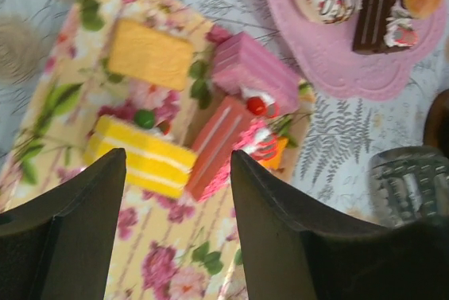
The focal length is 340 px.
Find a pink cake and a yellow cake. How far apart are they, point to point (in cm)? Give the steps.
Pink cake: pixel (248, 68), depth ≈ 23.0 cm
Yellow cake: pixel (160, 161), depth ≈ 21.4 cm
Difference in the image plane ≈ 8.3 cm
Depth difference = 23.0 - 21.4 = 1.6 cm
Distance = sqrt(difference in the image plane^2 + depth difference^2) = sqrt(8.3^2 + 1.6^2) = 8.5 cm
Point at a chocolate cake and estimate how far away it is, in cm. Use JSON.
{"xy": [384, 31], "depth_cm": 30.4}
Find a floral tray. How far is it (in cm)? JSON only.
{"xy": [176, 255], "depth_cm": 26.0}
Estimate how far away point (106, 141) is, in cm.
19.8
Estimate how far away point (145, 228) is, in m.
0.245
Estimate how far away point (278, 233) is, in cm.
7.4
